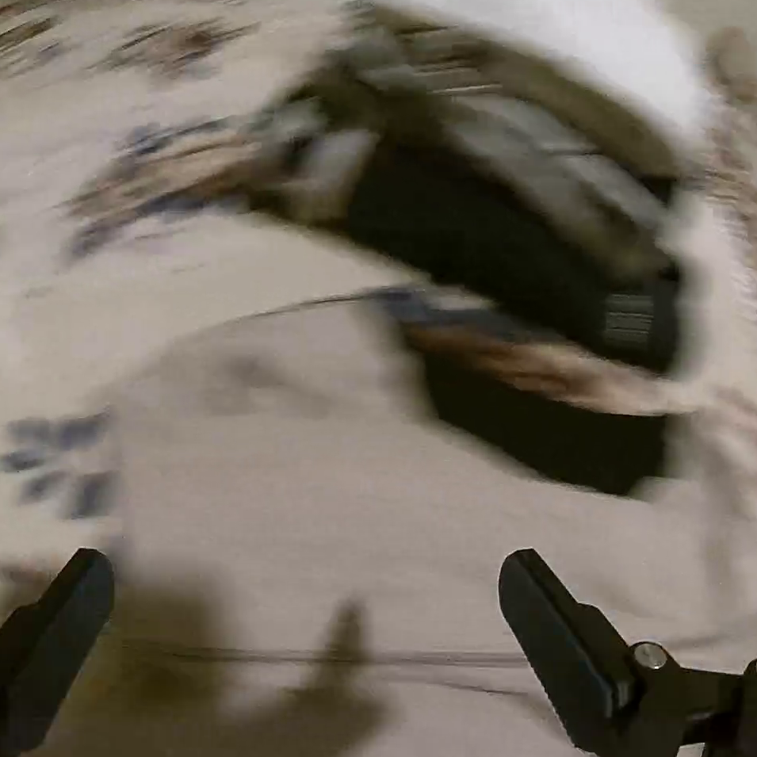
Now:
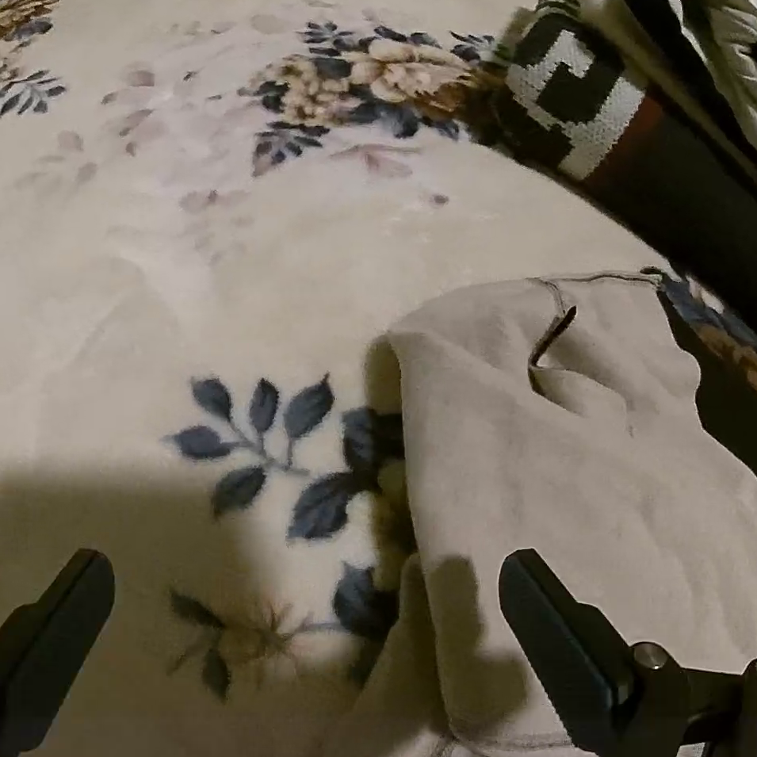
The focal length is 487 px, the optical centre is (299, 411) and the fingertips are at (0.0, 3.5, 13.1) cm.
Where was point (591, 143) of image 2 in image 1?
[317, 193]
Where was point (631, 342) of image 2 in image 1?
[308, 356]
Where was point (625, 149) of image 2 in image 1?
[348, 191]
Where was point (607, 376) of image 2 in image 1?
[283, 387]
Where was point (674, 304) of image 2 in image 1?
[396, 314]
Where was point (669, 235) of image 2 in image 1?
[419, 253]
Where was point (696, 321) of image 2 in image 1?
[419, 324]
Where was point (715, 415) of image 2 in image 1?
[452, 403]
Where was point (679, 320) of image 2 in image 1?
[400, 326]
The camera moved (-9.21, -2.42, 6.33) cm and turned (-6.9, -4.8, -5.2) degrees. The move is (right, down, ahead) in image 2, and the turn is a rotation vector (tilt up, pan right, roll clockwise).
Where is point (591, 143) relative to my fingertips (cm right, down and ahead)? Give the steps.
Same point in image 1: (317, 193)
Lens distortion: too large to triangulate
Depth ≈ 17.4 cm
Right of the camera ≈ 13.9 cm
Down from the camera ≈ -12.8 cm
From the fingertips = (right, down, depth) - fingertips = (13.9, -12.8, 17.4) - (0.0, 3.5, 13.1) = (13.9, -16.3, 4.3) cm
Between the fingers? no
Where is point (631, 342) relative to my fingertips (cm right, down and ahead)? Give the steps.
Same point in image 1: (308, 356)
Lens distortion: too large to triangulate
Depth ≈ 16.3 cm
Right of the camera ≈ 13.5 cm
Down from the camera ≈ -2.8 cm
From the fingertips = (right, down, depth) - fingertips = (13.5, -2.8, 16.3) - (0.0, 3.5, 13.1) = (13.5, -6.3, 3.2) cm
Between the fingers? no
